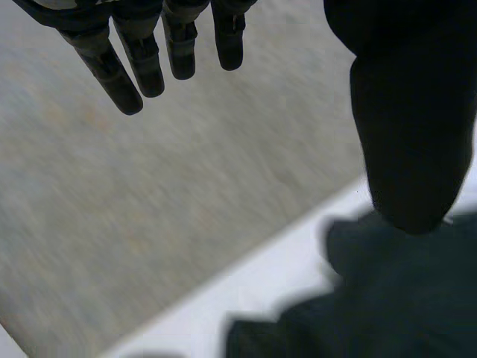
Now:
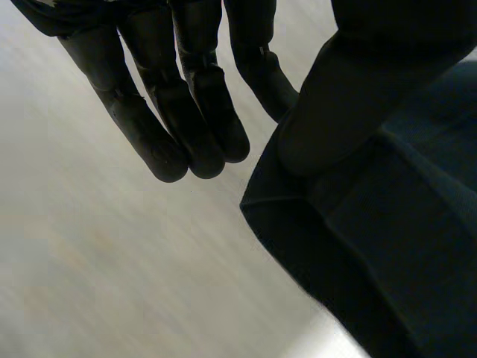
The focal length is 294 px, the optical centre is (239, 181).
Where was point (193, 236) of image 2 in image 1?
[178, 125]
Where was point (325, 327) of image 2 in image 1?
[283, 235]
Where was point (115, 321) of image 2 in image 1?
[91, 187]
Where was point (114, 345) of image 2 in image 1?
[87, 208]
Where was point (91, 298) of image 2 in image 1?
[69, 161]
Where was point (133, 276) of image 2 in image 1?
[113, 149]
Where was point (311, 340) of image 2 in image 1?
[268, 243]
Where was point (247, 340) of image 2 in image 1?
[211, 231]
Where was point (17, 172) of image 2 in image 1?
[0, 12]
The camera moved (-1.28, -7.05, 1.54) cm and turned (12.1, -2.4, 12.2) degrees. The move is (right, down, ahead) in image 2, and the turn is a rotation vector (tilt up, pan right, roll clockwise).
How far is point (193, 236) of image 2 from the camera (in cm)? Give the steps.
Match in image 1: (178, 125)
Lens distortion: small
Without the rotation = (178, 125) rotated by (-12.1, 2.4, -12.2) degrees = (188, 200)
Disparity in y = 200 - 236 = -36 px
Pixels from centre = 200 - 181 = 19 px
Depth = (focal length × move down - pixels from centre × move ahead) / disparity = (294 × (-7.05) - 19 × 1.54) / (-36) = (-2072.7 - 29.26) / (-36) = -2101.96 / (-36) = 58.4 cm
